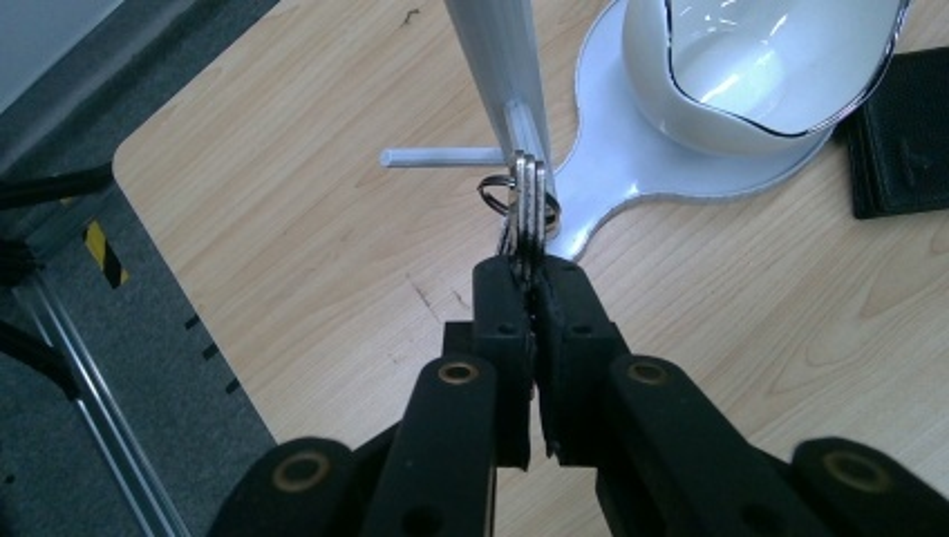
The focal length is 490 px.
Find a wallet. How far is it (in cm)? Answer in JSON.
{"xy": [898, 128], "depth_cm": 27.7}
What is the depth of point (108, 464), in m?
1.039
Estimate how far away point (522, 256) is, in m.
0.112
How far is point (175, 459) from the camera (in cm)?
101.1
